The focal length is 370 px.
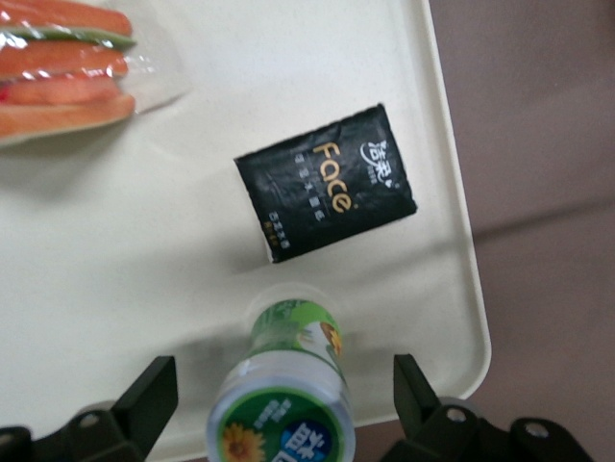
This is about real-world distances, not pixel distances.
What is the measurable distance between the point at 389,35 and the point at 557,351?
197 mm

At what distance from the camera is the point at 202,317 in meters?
0.210

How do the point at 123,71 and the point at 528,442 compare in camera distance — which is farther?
the point at 123,71

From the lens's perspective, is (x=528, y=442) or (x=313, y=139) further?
(x=313, y=139)

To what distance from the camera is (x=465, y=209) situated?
0.633 ft

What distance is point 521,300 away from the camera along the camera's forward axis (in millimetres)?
205

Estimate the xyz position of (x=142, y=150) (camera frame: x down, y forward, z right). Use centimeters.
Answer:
(-4.3, 19.7, -9.0)

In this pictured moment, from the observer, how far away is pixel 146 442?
0.370ft

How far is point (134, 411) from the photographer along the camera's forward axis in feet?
0.348

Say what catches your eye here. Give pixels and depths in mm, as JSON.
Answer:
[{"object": "green gum", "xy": [289, 384], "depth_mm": 126}, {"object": "cream tray", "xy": [144, 250], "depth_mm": 205}]

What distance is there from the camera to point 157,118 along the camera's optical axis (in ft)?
0.637

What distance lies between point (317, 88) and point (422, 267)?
4.32 inches

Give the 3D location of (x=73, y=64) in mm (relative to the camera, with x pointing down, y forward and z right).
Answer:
(-72, 158, -103)

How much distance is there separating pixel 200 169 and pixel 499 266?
0.171m

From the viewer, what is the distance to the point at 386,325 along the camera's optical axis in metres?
0.207

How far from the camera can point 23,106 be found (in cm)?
14.1

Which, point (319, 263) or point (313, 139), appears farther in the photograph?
point (319, 263)

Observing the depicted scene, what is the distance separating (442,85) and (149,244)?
0.579ft
